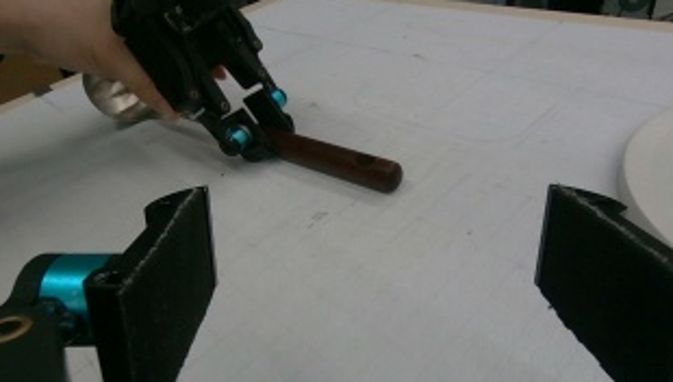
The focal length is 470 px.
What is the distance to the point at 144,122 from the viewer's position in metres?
0.41

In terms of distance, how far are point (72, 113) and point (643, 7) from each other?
5.563 feet

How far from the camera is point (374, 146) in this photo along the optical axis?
0.33 m

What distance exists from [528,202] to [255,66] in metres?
0.20

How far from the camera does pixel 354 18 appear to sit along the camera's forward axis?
0.56m

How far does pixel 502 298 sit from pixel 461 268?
0.080 feet

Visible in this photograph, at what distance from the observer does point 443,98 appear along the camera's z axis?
366 millimetres

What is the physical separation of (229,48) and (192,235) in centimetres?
25.8

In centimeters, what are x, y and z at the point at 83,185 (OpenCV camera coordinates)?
(-18.7, -0.4, 34.4)

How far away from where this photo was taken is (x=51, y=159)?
1.270 feet

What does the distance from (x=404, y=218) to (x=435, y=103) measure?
0.14 metres

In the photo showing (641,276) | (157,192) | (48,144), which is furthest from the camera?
(48,144)

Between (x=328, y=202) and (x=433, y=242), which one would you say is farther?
(x=328, y=202)

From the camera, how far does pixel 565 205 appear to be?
9.3 cm

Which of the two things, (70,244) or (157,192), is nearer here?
(70,244)

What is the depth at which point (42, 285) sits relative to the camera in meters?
0.07

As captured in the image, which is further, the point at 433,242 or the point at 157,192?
the point at 157,192

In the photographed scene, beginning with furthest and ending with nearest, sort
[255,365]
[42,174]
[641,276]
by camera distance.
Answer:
[42,174] > [255,365] > [641,276]

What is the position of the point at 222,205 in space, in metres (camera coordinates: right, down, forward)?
(-0.072, 0.009, 0.296)

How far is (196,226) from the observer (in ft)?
0.30

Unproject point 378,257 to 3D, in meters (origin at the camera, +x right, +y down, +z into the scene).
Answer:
(0.021, 0.034, 0.240)

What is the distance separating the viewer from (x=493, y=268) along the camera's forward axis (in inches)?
8.76

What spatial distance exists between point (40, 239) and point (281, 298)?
0.18 m
